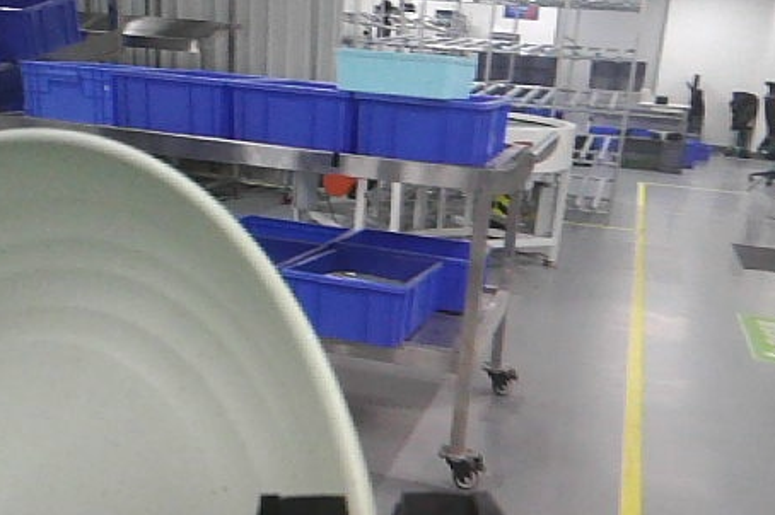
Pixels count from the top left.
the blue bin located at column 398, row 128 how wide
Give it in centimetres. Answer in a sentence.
The width across the blue bin located at column 398, row 128 works out to 12.4 cm.
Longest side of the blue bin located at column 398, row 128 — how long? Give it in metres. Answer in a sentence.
The actual length of the blue bin located at column 398, row 128 is close to 0.319 m.
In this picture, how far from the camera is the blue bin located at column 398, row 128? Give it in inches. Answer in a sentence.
From the viewpoint of this photo, the blue bin located at column 398, row 128 is 72.1 in away.
